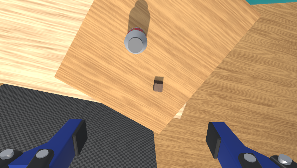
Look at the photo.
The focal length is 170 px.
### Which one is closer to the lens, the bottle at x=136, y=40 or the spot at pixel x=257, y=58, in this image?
The bottle at x=136, y=40

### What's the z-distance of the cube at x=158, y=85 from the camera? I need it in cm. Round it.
48 centimetres

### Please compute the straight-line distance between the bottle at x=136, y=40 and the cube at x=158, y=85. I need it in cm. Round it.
17 centimetres

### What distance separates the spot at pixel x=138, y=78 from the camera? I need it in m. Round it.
0.49 metres

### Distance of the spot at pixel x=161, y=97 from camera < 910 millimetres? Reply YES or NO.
YES

